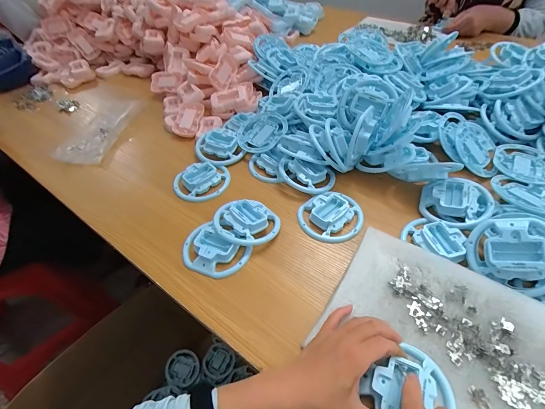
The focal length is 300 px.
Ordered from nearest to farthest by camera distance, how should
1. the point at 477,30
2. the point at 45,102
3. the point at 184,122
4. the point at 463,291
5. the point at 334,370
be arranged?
the point at 334,370, the point at 463,291, the point at 184,122, the point at 45,102, the point at 477,30

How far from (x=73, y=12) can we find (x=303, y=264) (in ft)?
3.623

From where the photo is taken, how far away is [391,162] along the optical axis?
52.0 centimetres

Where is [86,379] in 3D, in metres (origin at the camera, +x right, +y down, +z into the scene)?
(-0.482, 0.451, 0.779)

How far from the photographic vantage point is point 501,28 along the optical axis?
0.953 meters

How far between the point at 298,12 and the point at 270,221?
87.7cm

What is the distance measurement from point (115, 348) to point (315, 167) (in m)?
0.730

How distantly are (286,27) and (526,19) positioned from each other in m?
0.738

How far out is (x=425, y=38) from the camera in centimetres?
90.0

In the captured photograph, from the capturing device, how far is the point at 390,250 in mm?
435

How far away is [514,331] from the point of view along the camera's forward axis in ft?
1.156

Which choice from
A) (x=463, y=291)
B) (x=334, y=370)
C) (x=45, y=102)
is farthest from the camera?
(x=45, y=102)

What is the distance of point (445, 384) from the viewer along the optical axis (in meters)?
0.321

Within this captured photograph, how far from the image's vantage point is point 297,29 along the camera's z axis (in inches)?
39.45

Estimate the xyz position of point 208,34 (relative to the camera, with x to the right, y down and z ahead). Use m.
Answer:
(-0.170, -0.448, 0.796)

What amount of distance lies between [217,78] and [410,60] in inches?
17.57

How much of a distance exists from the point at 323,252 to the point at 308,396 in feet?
0.660

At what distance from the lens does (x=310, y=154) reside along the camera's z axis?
527 mm

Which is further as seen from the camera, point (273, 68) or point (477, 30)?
point (477, 30)

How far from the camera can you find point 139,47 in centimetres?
90.7

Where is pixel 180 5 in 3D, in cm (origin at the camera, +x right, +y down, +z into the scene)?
(-25.5, -55.0, 83.4)

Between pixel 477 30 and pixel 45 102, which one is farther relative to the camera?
pixel 477 30
